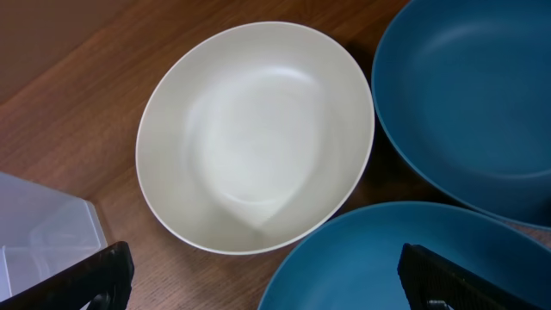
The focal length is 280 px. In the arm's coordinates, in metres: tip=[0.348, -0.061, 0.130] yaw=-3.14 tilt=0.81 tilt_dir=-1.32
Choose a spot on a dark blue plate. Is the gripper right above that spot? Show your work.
Dark blue plate: at (336, 275)
Where the gripper would land: (310, 256)
Gap right in the picture: about 0.014 m
Gap up in the picture: about -0.013 m
Picture right, in the arm's axes = (cos(yaw), sin(yaw)) = (cos(-3.14), sin(-3.14)) = (-1.000, -0.002)
Picture up, in the arm's axes = (-sin(yaw), cos(yaw)) = (0.002, -1.000)
Move = gap right * picture right + gap up * picture up = 0.014 * (-1.000, -0.002) + (-0.013) * (0.002, -1.000) = (-0.014, 0.013) m
Target = tip + move = (0.348, -0.061) + (-0.014, 0.013) = (0.334, -0.048) m
Length of the move = sqrt((-0.014)^2 + 0.013^2) = 0.019 m
Lined up (within 0.02 m)? 0.019 < 0.02, so yes
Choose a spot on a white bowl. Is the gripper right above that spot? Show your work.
White bowl: at (256, 126)
Where the gripper would land: (310, 256)
Gap right in the picture: about -0.054 m
Gap up in the picture: about 0.121 m
Picture right, in the arm's axes = (cos(yaw), sin(yaw)) = (cos(-3.14), sin(-3.14)) = (-1.000, -0.002)
Picture up, in the arm's axes = (-sin(yaw), cos(yaw)) = (0.002, -1.000)
Move = gap right * picture right + gap up * picture up = -0.054 * (-1.000, -0.002) + 0.121 * (0.002, -1.000) = (0.054, -0.121) m
Target = tip + move = (0.348, -0.061) + (0.054, -0.121) = (0.402, -0.182) m
Length of the move = sqrt(0.054^2 + (-0.121)^2) = 0.133 m
Lined up (within 0.02 m)? 0.133 >= 0.02, so no
